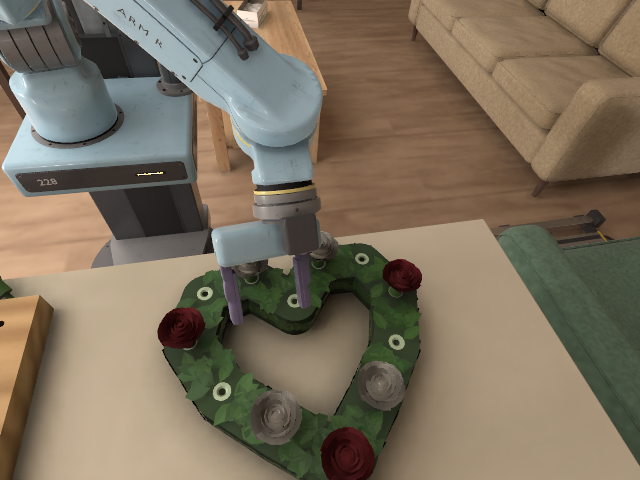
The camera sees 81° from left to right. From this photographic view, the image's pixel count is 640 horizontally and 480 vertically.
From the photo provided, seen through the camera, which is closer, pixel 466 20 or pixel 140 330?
pixel 140 330

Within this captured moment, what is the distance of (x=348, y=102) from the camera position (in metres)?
2.369

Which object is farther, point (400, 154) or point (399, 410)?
point (400, 154)

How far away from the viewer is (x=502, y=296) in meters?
0.592

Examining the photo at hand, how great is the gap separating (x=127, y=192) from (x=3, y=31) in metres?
0.598

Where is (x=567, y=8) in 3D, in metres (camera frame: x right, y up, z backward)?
(1.435, 1.342, -2.164)

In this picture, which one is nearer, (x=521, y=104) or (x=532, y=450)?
(x=532, y=450)

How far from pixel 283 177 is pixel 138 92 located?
2.155 feet

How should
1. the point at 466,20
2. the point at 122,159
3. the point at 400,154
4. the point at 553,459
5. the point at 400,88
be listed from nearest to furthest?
the point at 553,459 < the point at 122,159 < the point at 400,154 < the point at 466,20 < the point at 400,88

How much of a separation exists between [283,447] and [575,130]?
5.741 feet

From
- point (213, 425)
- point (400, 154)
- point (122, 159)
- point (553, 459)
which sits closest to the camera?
point (213, 425)

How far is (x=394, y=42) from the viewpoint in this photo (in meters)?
2.947

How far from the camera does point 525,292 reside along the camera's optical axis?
60.0 cm

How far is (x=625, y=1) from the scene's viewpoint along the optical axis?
1.898 m

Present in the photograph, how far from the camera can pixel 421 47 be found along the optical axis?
2.923 meters

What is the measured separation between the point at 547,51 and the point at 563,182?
2.368 ft

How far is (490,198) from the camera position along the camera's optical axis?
1.902 meters

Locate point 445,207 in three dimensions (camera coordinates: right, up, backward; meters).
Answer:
(0.619, 0.160, -1.841)

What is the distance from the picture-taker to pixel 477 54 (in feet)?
6.885

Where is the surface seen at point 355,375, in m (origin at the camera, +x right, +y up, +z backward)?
(0.046, -0.177, -0.488)

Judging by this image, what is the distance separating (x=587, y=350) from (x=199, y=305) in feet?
2.567

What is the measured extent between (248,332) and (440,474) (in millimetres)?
295

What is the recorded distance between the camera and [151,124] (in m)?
0.753
